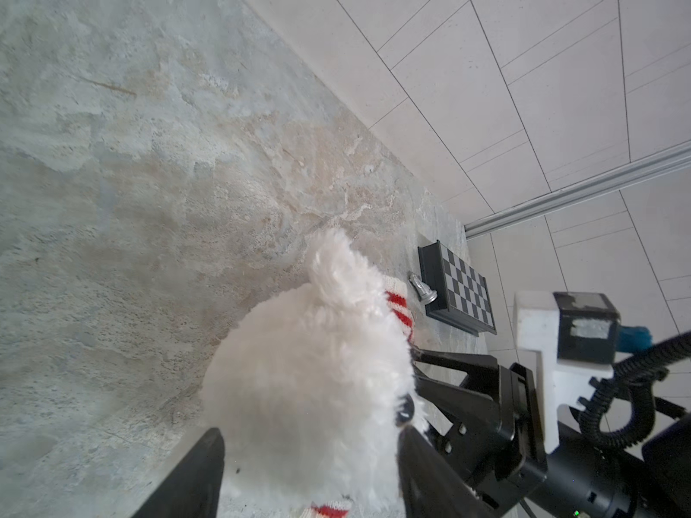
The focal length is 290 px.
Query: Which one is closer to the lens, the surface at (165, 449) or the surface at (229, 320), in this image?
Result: the surface at (165, 449)
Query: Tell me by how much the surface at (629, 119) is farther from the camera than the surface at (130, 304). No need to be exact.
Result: around 432 mm
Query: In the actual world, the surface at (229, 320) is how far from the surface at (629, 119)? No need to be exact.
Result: around 763 mm
